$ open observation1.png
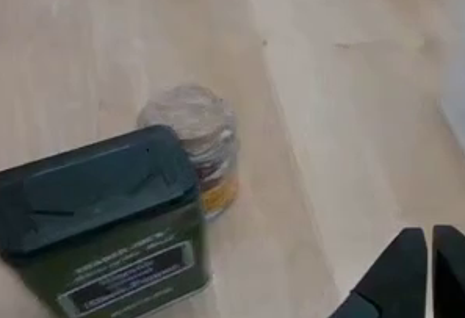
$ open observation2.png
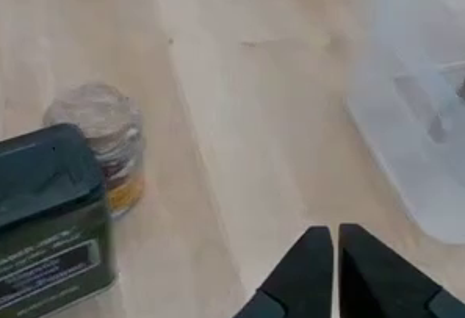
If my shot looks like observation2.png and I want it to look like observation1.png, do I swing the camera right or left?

left

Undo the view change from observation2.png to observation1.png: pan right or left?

right

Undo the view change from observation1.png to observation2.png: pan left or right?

left

